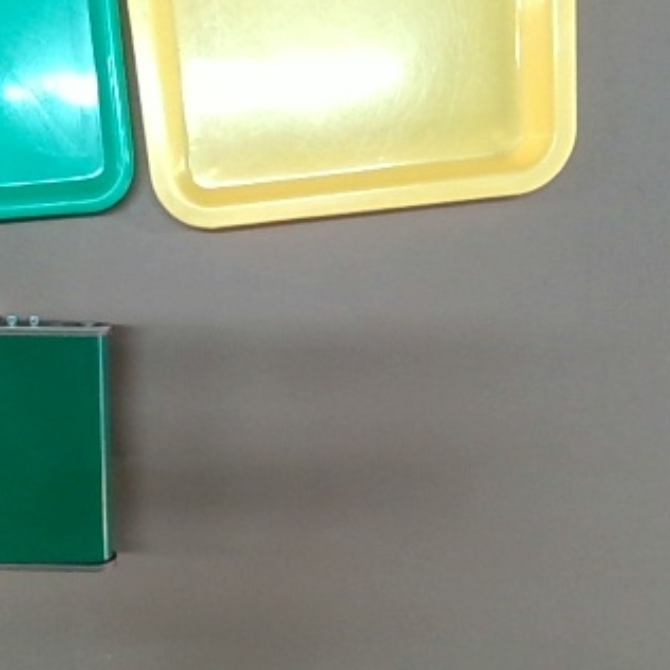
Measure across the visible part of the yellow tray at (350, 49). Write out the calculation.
Real size ≈ 26.7 cm
Edges: (136, 57), (573, 57)
Size in the image = 573 − 136 = 437 px
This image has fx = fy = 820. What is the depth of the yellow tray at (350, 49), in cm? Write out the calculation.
Distance from the camera = focal length × real size ÷ size in the image = 820 × 26.7 ÷ 437 = 50.1 cm
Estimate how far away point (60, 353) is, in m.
0.50
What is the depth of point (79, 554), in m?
0.53
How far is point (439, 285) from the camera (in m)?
0.55
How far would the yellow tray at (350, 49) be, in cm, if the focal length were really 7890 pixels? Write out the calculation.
Distance from the camera = focal length × real size ÷ size in the image = 7890 × 26.7 ÷ 437 = 482.1 cm
